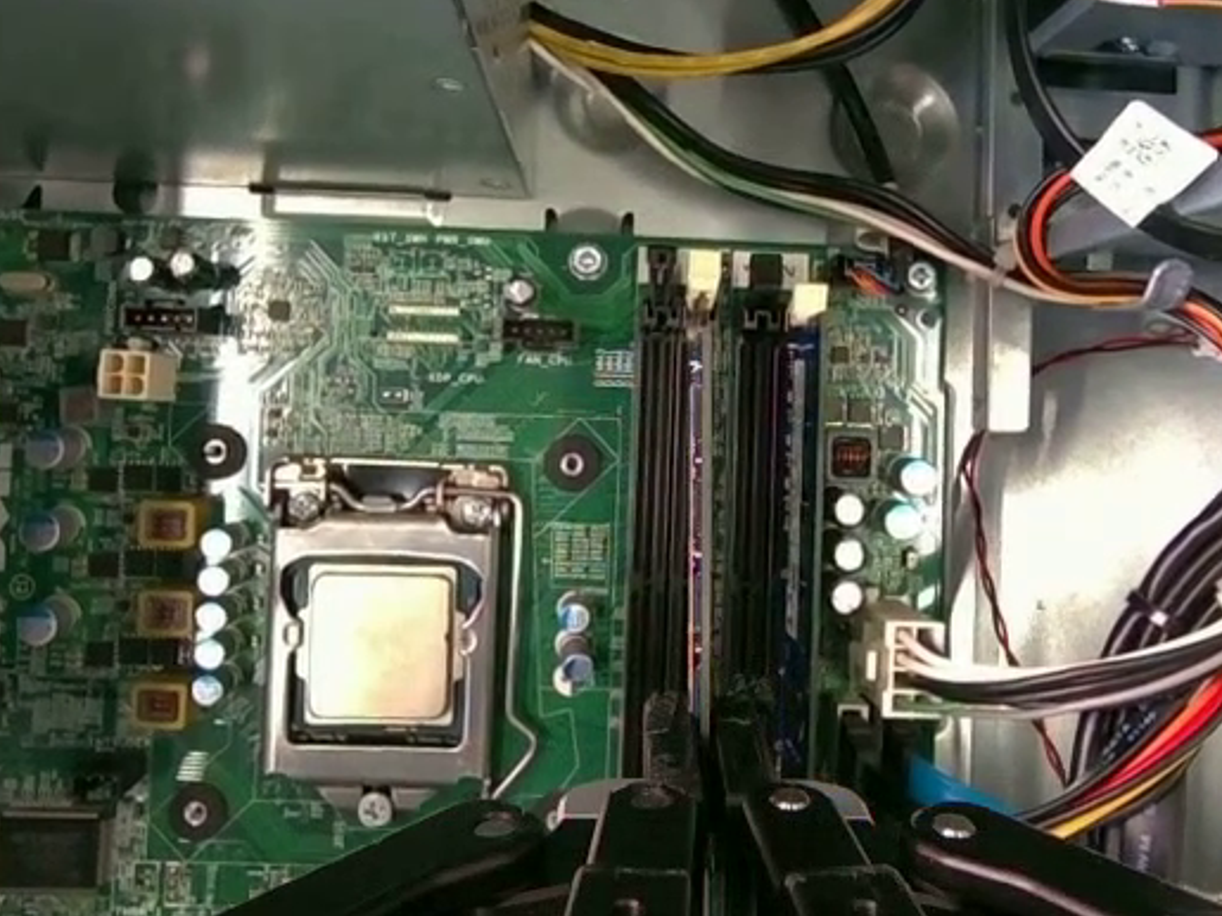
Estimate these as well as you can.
What's the grasp width for the square silver processor socket? Measure in cm. Format: JSON
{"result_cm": 3.0}
Find the depth of the motherboard. Measure in cm. Format: JSON
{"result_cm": 19.3}
Camera-to-square silver processor socket range? Measure in cm. Format: JSON
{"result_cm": 19.1}
